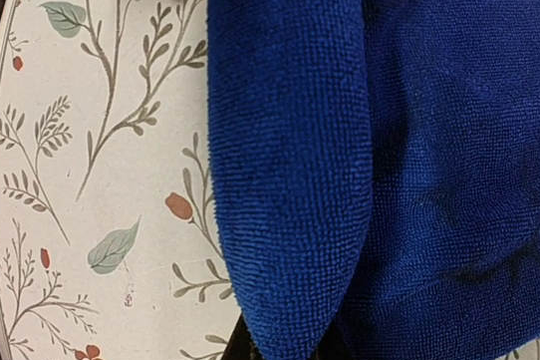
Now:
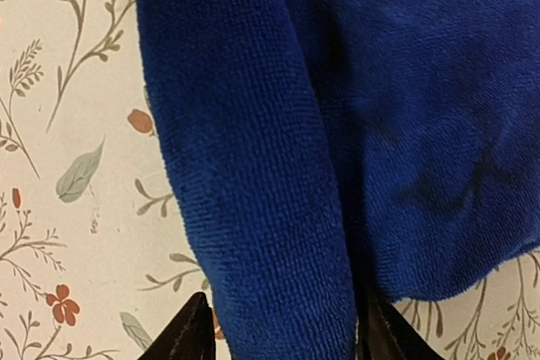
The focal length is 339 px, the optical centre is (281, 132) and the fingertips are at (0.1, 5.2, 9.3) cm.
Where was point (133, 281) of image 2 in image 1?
[166, 353]
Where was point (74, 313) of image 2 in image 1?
out of view
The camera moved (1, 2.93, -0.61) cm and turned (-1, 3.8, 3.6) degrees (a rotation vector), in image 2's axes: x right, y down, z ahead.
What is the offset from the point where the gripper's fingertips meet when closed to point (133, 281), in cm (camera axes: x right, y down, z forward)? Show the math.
In image 1: (166, 353)
Lens distortion: too large to triangulate
Depth ≈ 10.8 cm
Right of the camera ≈ -5.4 cm
Down from the camera ≈ 5.5 cm
Offset = (right, down, depth) - fingertips = (-5.4, 5.5, 10.8) - (0.1, 5.2, 9.3) = (-5.5, 0.3, 1.5) cm
Would closing now pinch that exact spot? no
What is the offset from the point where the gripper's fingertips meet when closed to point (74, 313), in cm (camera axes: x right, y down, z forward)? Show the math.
In image 1: out of view, so can't triangulate
Depth ≈ 10.8 cm
Right of the camera ≈ -8.5 cm
Down from the camera ≈ 7.5 cm
Offset = (right, down, depth) - fingertips = (-8.5, 7.5, 10.8) - (0.1, 5.2, 9.3) = (-8.6, 2.3, 1.5) cm
Would closing now pinch that exact spot? no
